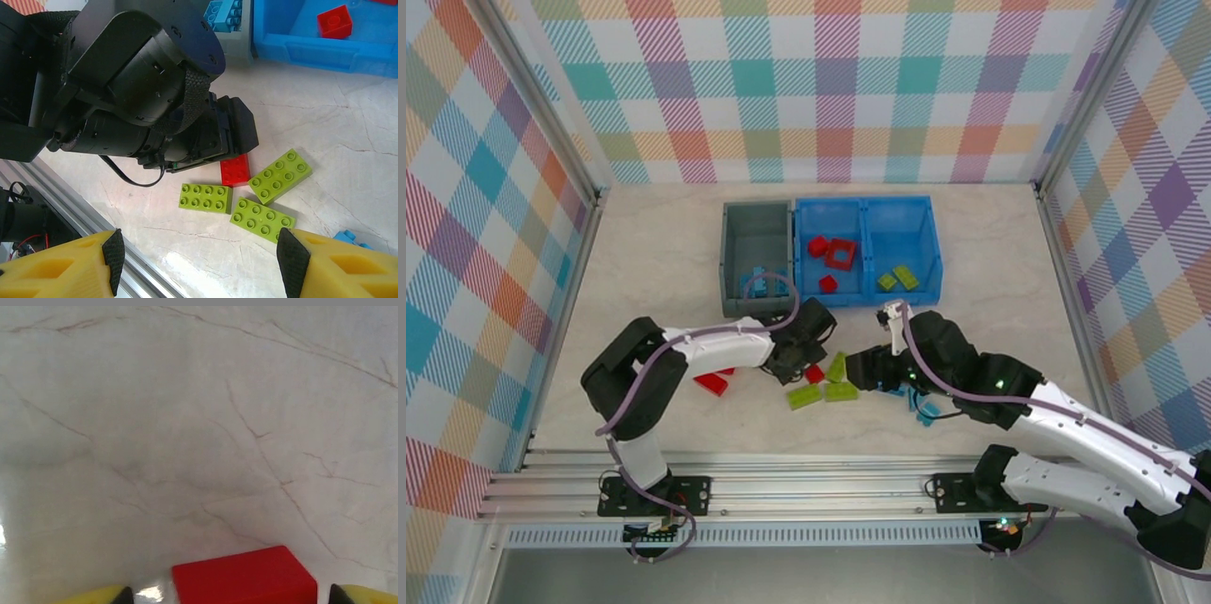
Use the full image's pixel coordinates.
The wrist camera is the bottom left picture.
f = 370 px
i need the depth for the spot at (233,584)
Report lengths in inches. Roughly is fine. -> ~3 in
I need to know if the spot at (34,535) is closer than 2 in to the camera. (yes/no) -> no
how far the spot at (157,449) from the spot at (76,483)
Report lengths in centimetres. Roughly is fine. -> ~2 cm
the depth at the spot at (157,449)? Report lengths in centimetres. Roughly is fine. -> ~9 cm
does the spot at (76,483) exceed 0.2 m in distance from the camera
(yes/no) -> no
